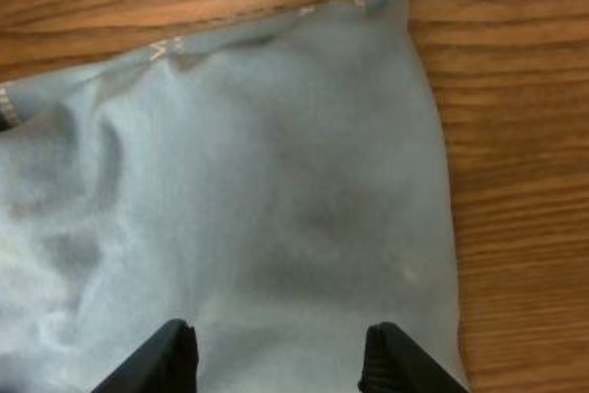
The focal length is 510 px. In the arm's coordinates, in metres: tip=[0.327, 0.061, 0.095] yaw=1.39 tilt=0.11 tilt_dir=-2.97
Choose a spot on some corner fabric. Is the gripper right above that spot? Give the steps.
Corner fabric: pixel (198, 180)
Going straight down, the gripper lands at: (289, 178)
Offset right in the picture ≈ -0.033 m
Offset up in the picture ≈ -0.002 m
Picture right, in the arm's axes = (cos(yaw), sin(yaw)) = (cos(1.39), sin(1.39)) = (0.180, 0.984)
Picture up, in the arm's axes = (-sin(yaw), cos(yaw)) = (-0.984, 0.180)
Move = offset right × picture right + offset up × picture up = -0.033 × (0.180, 0.984) + (-0.002) × (-0.984, 0.180) = (-0.004, -0.033) m
Target = tip + move = (0.327, 0.061) + (-0.004, -0.033) = (0.323, 0.028) m
Length of the move = √((-0.004)² + (-0.033)²) = 0.033 m
Lined up (within 0.02 m)? 0.033 ≥ 0.02, so no
